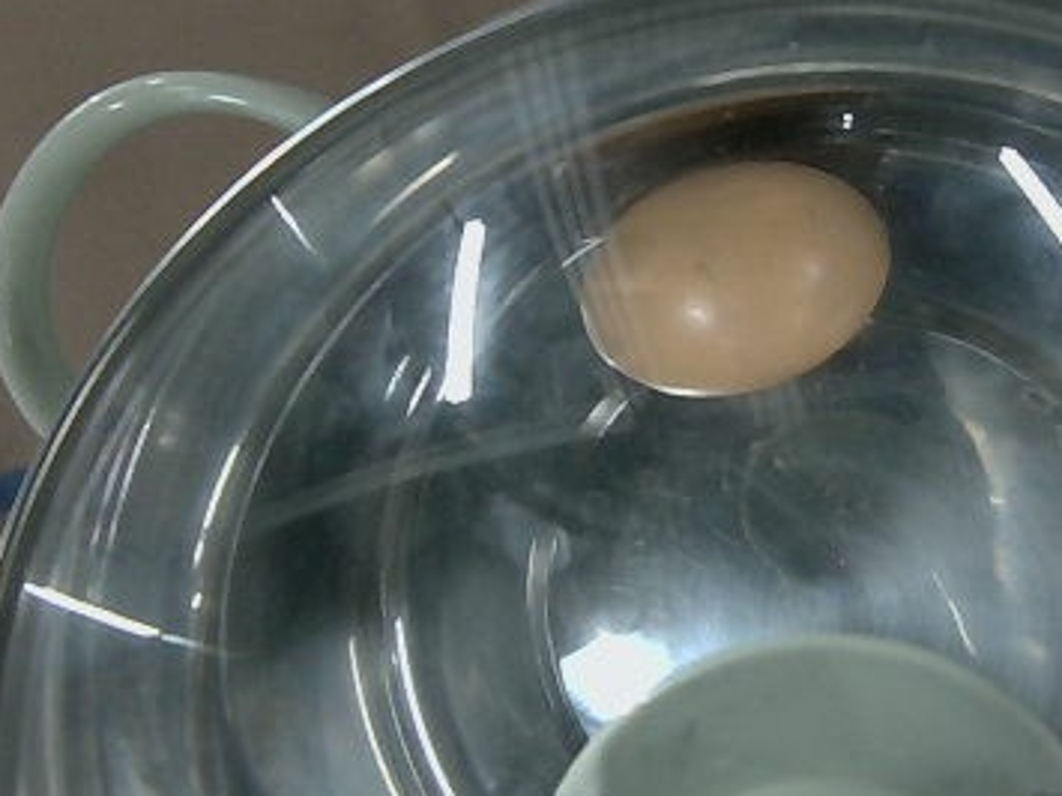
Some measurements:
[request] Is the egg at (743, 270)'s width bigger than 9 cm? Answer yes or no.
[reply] No
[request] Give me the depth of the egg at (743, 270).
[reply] 0.249 m
